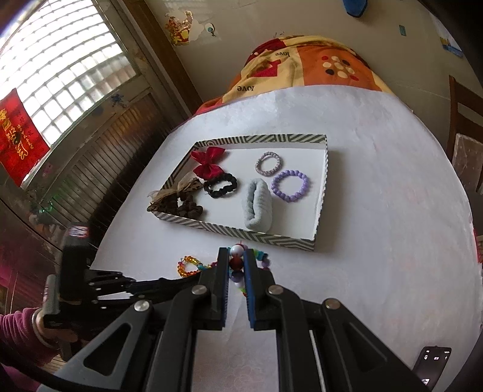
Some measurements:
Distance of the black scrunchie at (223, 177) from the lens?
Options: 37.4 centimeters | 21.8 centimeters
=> 37.4 centimeters
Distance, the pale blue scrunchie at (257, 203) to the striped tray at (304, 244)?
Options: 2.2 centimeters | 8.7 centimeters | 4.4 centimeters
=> 8.7 centimeters
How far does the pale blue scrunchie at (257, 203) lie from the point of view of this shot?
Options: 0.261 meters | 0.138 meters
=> 0.261 meters
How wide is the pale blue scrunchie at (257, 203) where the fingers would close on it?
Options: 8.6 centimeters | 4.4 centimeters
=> 4.4 centimeters
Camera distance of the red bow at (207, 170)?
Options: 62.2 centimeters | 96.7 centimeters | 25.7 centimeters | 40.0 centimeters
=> 40.0 centimeters
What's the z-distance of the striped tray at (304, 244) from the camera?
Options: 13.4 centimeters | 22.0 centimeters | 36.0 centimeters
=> 22.0 centimeters
